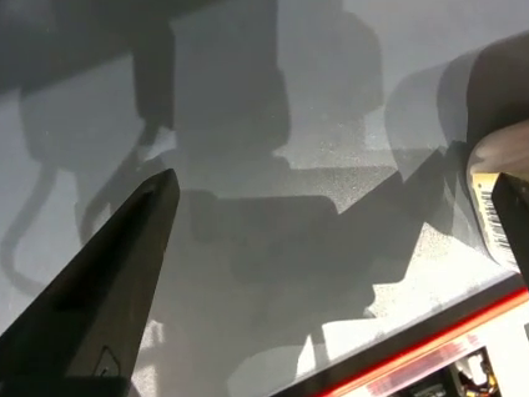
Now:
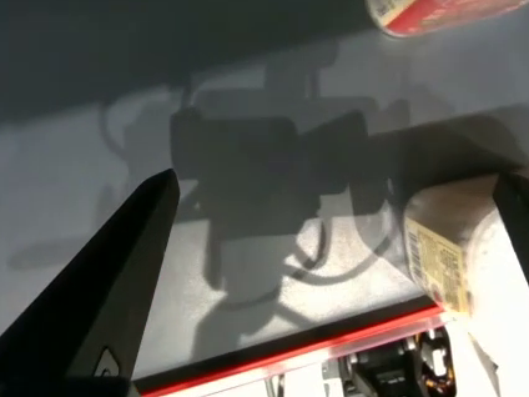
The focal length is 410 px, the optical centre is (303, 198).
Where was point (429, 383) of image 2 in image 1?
[471, 395]
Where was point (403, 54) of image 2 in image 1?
out of view
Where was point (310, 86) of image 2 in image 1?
[321, 20]
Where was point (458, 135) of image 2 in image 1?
[519, 59]
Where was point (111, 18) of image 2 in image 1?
out of view
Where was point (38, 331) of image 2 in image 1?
on the gripper
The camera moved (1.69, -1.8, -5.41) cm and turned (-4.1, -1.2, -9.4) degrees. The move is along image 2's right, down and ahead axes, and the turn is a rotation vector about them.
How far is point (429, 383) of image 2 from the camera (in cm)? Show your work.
In image 1: (471, 395)
Lens distortion: small
Without the rotation = (471, 395) rotated by (4.1, 1.2, 9.4) degrees = (444, 386)
Disparity in x = 444 - 429 = 15 px
Pixels from centre = 444 - 303 = 141 px
Depth = (focal length * move right - pixels from centre * move ahead) / disparity = (410 * 1.69 - 141 * (-5.41)) / 15 = (692.9 - (-762.81)) / 15 = 1455.71 / 15 = 97.0 cm
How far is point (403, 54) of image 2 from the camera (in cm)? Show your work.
In image 1: out of view, so can't triangulate
Depth by eye: about 19.6 cm
